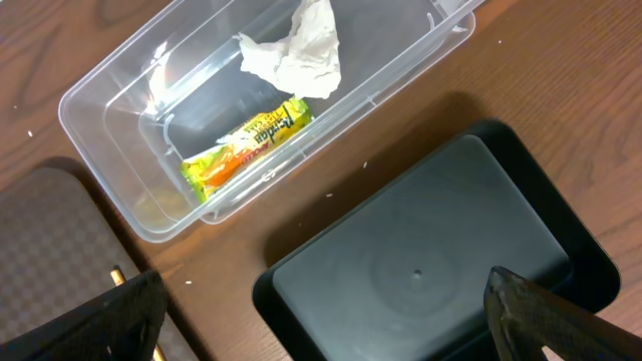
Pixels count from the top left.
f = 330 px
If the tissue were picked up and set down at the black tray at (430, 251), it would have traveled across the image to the right.
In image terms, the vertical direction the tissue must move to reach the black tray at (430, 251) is down.
